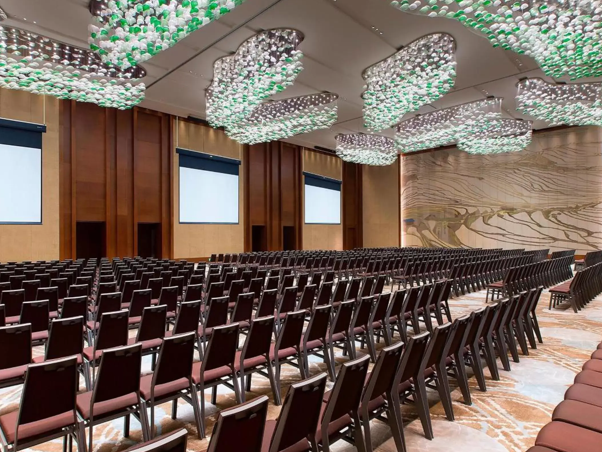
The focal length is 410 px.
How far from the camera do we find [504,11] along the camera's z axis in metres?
7.05

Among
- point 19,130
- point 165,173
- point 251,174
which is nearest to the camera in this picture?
point 19,130

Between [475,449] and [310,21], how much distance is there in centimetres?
985

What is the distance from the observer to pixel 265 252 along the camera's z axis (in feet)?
52.6

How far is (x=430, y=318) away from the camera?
646cm

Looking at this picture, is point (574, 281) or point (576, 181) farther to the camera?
point (576, 181)

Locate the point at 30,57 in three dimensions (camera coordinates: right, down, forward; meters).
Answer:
(-5.50, -3.43, 8.45)

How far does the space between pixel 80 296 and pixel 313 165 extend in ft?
66.2

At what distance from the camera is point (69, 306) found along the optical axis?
4569 millimetres

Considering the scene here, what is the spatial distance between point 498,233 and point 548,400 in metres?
20.3

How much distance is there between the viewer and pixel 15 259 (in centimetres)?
1386

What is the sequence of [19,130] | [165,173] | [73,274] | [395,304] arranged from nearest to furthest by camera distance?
1. [395,304]
2. [73,274]
3. [19,130]
4. [165,173]

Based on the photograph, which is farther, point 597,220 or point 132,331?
point 597,220

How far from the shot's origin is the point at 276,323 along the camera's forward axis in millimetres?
5828

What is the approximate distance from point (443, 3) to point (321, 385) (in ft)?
23.0

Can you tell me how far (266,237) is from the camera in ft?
70.9

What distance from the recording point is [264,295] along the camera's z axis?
5081 mm

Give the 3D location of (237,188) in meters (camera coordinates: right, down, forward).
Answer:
(-3.13, -1.87, 20.41)

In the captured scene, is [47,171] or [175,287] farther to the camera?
[47,171]

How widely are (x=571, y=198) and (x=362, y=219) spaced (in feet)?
39.8

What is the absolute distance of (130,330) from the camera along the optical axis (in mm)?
5989

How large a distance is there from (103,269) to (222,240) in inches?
387

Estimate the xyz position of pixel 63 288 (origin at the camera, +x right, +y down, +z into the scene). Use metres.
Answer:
(-3.68, 0.98, 6.34)
